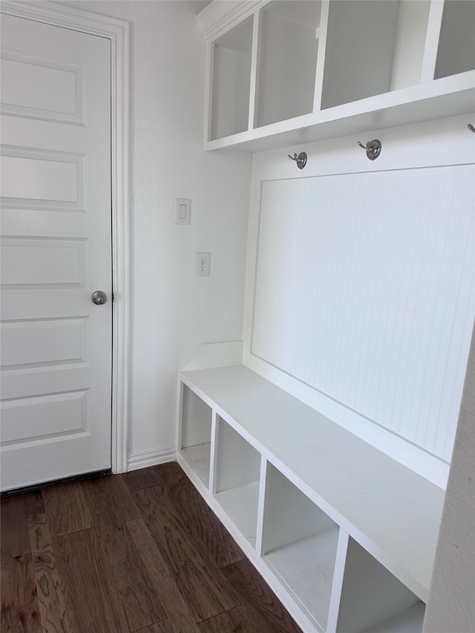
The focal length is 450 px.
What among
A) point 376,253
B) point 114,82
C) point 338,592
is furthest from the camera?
point 114,82

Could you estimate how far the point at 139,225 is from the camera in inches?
84.2

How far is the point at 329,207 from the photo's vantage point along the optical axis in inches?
73.2

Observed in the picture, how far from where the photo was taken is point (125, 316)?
86.2 inches

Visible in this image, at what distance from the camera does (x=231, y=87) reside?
2195 millimetres

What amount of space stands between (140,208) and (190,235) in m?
0.28

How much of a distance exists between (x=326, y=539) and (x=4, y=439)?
4.87ft

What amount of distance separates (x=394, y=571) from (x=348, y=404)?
2.39ft

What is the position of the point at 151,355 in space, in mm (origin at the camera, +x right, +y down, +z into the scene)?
(-438, 201, 2311)

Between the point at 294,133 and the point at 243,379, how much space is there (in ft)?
3.89

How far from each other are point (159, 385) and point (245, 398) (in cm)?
53

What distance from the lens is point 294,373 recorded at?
213 centimetres

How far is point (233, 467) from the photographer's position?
2.12 meters

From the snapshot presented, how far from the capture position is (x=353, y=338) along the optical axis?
69.8 inches

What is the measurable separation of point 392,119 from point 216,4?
101 centimetres

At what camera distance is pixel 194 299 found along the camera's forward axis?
7.71ft

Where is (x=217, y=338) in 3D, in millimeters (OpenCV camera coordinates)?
(-110, 116, 2449)

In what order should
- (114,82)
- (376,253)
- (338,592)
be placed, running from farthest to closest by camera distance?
(114,82) → (376,253) → (338,592)

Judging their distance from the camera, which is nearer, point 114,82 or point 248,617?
point 248,617

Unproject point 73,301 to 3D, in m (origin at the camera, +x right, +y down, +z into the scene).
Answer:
(-0.75, -0.07, 2.07)

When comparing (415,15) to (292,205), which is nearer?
(415,15)

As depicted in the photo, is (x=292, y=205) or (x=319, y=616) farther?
(x=292, y=205)

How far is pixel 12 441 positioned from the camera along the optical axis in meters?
2.08
